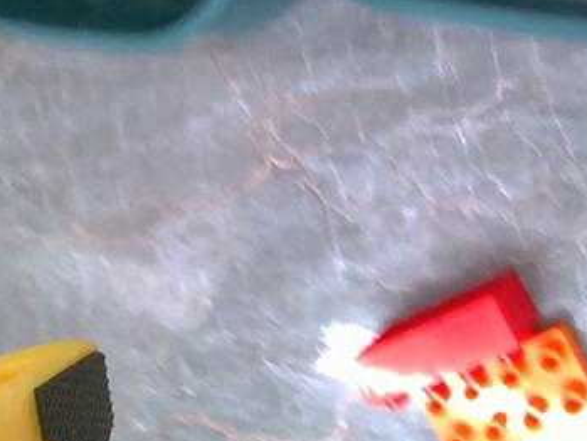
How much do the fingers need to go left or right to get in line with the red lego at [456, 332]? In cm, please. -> From here, 2.6 cm to the right.
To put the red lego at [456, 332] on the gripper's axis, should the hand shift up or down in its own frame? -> In the gripper's frame, pointing straight at the red lego at [456, 332] requires the gripper to move down.
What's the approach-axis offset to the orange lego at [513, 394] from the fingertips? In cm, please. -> 10.0 cm ahead.
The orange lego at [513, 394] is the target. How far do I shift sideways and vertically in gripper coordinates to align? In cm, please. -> Move the gripper 4.8 cm to the right and 11.7 cm down.
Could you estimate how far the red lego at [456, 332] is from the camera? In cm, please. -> Approximately 22.1 cm.
